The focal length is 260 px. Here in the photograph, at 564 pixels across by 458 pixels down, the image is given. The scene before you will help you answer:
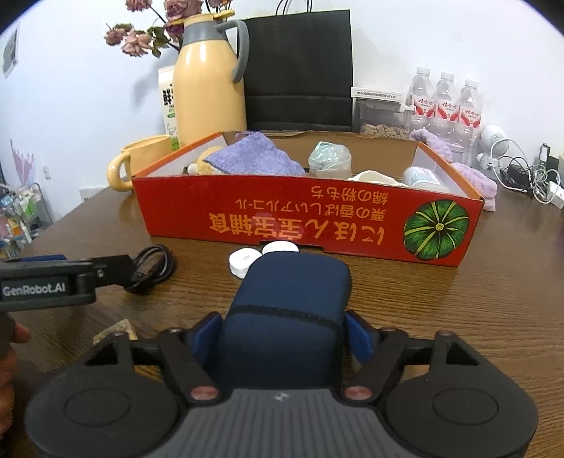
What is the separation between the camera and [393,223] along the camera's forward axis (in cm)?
19.6

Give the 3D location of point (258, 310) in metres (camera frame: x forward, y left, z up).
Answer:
(0.117, 0.011, -0.026)

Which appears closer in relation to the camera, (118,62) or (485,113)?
(485,113)

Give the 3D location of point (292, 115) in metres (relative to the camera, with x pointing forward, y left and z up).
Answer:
(0.504, -0.021, 0.296)

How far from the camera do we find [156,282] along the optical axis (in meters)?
0.201

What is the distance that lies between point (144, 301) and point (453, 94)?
0.693 m

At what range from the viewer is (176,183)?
215 millimetres

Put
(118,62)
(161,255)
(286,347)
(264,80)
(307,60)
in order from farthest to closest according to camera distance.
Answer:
(118,62)
(264,80)
(307,60)
(161,255)
(286,347)

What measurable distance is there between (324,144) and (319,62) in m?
0.246

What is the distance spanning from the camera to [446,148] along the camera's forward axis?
369 mm

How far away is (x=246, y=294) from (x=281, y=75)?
522 millimetres

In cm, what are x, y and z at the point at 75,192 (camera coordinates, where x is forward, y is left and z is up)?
(101.8, 107.6, 32.0)

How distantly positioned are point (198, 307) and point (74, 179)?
132.6 centimetres

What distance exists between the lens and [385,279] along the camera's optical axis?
0.199 metres

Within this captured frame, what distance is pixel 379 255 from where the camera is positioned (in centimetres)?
21.8

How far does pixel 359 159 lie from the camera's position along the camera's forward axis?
0.377 meters

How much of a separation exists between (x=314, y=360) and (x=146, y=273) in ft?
0.570

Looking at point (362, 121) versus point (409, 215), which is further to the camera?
point (362, 121)

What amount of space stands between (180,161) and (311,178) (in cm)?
19.4

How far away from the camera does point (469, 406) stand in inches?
1.63

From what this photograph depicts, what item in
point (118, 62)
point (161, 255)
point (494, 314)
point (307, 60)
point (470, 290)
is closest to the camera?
point (494, 314)

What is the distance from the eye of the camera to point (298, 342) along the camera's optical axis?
0.349ft

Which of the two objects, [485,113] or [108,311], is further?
[485,113]
